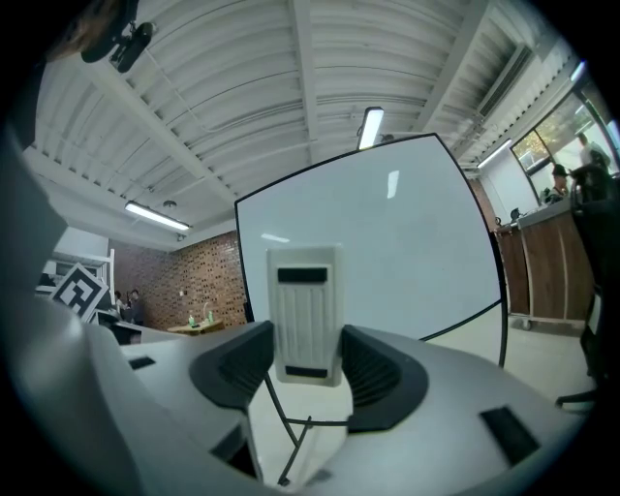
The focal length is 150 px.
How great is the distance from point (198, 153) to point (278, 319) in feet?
7.576

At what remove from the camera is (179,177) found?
165.3 cm

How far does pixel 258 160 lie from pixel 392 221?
83.09 inches

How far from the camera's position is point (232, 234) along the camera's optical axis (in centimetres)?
287.3

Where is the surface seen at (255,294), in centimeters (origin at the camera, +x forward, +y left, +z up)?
(68.1, 25.8, -24.0)

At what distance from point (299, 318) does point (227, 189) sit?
276.4cm

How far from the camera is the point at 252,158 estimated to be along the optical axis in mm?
1596

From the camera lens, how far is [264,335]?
86 mm

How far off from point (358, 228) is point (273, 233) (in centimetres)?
39.6

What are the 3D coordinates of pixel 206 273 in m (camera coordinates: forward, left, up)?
(2.746, 2.151, -0.603)

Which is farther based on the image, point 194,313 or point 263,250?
point 194,313

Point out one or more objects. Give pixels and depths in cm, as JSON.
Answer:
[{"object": "white ribbed eraser", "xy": [306, 311], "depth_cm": 8.7}]

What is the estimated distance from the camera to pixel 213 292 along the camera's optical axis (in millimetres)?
2657

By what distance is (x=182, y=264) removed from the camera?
2835mm

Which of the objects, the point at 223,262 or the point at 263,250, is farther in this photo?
the point at 223,262

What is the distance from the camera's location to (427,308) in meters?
0.474

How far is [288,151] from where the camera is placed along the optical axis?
1.925 m

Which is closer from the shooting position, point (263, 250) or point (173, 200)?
point (263, 250)
